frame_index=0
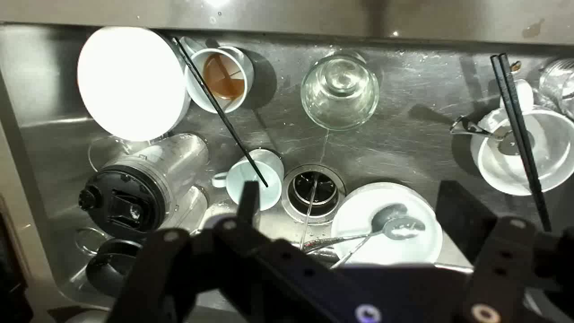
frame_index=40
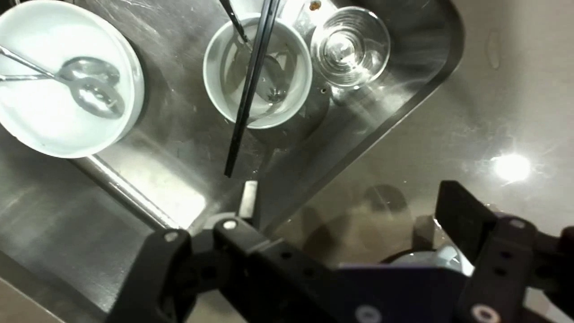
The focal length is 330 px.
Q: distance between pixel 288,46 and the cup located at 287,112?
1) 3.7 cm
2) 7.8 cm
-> 2
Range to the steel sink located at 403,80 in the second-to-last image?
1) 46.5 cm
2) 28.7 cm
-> 1
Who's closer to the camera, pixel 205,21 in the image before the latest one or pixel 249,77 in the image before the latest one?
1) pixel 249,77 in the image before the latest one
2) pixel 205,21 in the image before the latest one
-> 2
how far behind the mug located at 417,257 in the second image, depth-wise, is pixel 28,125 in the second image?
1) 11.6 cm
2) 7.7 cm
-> 1
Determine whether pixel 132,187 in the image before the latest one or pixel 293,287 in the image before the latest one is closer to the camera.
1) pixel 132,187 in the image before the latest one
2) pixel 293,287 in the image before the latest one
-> 2
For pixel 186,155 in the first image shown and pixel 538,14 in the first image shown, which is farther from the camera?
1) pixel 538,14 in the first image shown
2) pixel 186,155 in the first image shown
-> 2
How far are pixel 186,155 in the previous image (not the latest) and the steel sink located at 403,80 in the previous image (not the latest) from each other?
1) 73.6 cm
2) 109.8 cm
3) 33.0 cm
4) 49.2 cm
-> 3
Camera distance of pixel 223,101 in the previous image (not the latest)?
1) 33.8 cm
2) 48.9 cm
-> 2
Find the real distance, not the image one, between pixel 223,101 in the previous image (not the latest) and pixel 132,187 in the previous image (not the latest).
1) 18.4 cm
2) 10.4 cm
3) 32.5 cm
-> 1
